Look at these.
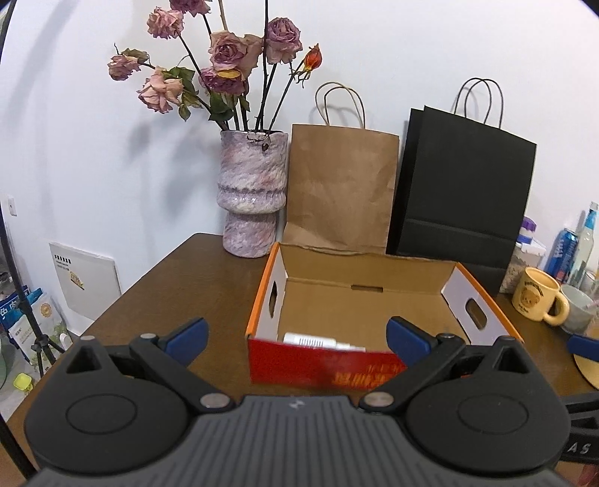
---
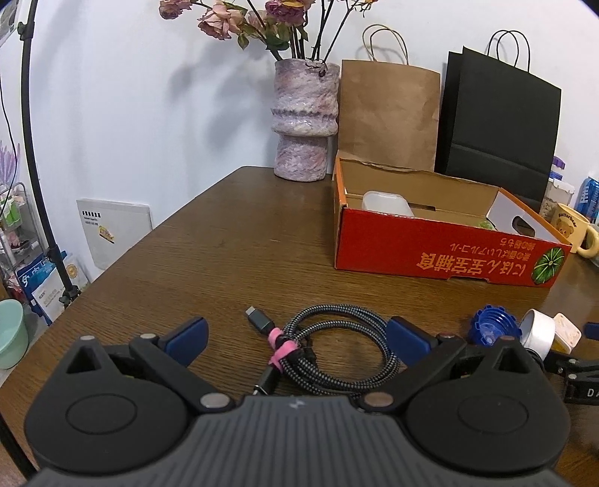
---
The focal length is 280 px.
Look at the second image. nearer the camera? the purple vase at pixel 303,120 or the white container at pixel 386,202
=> the white container
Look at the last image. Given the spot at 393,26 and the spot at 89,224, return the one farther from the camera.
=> the spot at 89,224
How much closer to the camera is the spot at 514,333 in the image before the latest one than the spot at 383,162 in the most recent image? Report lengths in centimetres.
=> 25.3 cm
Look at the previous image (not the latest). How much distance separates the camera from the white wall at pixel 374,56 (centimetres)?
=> 44.0 cm
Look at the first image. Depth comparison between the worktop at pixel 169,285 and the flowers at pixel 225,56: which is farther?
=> the worktop
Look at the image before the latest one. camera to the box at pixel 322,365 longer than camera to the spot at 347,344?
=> nope
